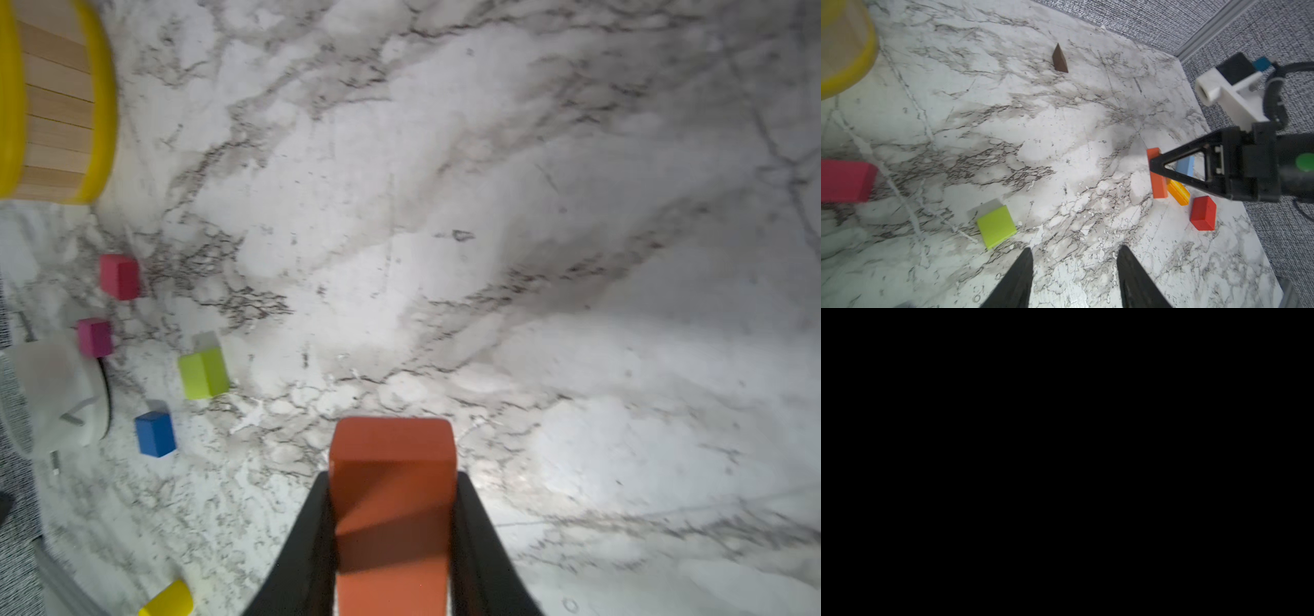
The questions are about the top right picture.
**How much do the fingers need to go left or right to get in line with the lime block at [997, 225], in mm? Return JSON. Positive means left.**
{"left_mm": 77}

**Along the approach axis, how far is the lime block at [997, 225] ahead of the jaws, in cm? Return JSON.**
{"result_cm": 6.7}

